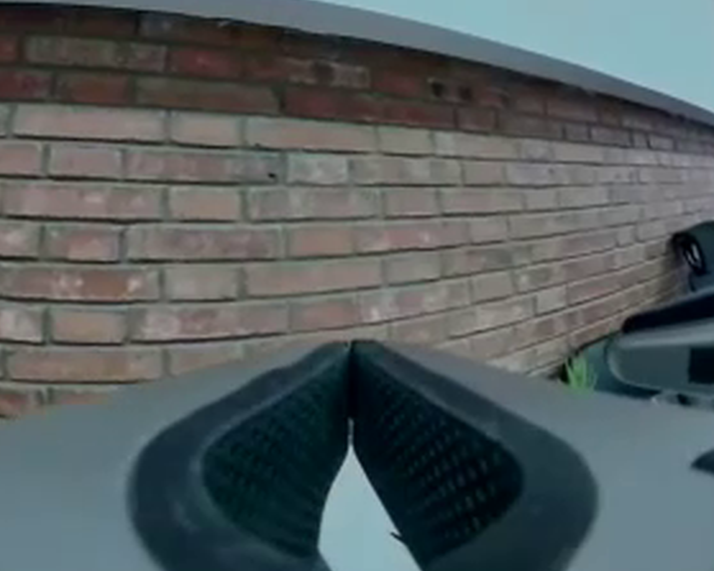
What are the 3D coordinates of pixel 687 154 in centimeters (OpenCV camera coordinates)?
(127.5, -40.2, 117.2)

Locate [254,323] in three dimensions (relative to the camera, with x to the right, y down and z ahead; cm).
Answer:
(-15.2, 6.1, 59.0)

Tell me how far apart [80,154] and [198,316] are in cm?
28.9

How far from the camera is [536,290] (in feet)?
2.72

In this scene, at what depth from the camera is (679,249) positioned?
112.1 centimetres

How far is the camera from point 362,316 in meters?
0.66

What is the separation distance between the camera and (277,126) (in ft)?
1.85

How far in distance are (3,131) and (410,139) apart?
66.8cm

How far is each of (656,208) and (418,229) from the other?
3.034 ft

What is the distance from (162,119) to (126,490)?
571mm

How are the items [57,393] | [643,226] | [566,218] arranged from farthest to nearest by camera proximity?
[643,226]
[566,218]
[57,393]

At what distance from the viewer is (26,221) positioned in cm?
44.1

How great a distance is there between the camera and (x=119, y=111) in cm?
46.5

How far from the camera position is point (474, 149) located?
72.6 cm

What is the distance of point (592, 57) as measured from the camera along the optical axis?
0.69 m

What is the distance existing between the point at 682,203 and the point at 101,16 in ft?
5.69

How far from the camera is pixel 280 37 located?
541 mm

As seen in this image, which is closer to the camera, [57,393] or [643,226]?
[57,393]

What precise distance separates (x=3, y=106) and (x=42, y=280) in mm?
260

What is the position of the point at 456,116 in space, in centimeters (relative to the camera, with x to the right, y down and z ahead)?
(20.4, -32.6, 70.1)

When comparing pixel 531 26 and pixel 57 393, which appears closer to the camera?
pixel 57 393

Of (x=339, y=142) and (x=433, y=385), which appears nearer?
(x=433, y=385)

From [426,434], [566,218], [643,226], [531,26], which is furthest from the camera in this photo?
[643,226]
